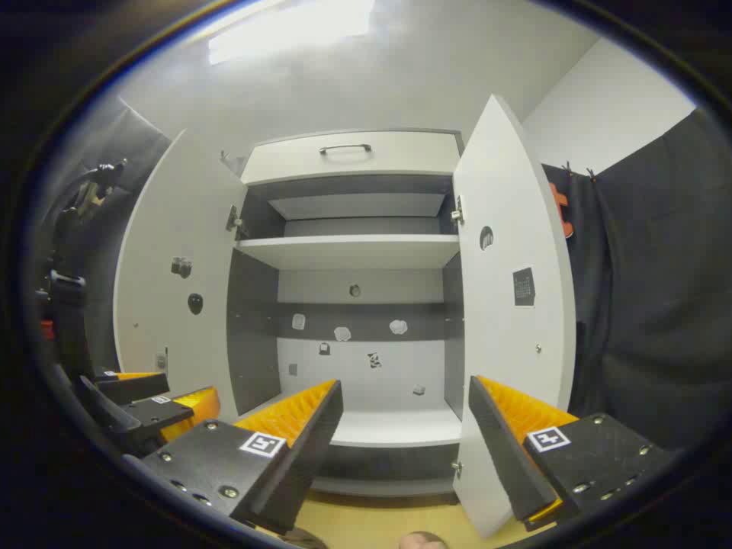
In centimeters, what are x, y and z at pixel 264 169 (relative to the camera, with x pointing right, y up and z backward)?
(-24.3, 27.2, -48.9)

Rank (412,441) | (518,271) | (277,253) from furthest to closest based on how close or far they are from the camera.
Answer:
(277,253), (412,441), (518,271)

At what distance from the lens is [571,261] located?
0.630 meters

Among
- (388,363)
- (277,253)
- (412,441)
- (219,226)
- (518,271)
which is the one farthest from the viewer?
(388,363)

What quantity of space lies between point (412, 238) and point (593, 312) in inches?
28.95

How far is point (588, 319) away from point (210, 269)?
106.7cm

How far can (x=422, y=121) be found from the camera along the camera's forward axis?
1568mm

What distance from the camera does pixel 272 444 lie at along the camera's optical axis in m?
0.066

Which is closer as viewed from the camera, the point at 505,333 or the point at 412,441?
the point at 505,333

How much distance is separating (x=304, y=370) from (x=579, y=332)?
2.972 ft

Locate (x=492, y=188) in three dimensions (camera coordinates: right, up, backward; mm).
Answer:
(161, 130, -272)

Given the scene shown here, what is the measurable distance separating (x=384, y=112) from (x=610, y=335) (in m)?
2.051

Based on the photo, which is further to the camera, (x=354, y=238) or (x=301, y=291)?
(x=301, y=291)

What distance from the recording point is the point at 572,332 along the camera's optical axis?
13.8 cm

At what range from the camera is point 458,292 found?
490mm

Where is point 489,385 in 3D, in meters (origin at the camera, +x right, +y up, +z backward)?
(0.069, -0.074, -0.116)

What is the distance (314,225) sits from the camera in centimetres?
75.4

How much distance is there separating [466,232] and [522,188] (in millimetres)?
192

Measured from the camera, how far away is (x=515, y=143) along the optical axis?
19.6 cm

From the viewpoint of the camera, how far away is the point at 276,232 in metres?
0.692

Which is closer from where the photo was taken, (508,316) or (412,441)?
(508,316)

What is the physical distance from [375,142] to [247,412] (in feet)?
2.462

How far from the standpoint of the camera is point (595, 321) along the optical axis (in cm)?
56.1
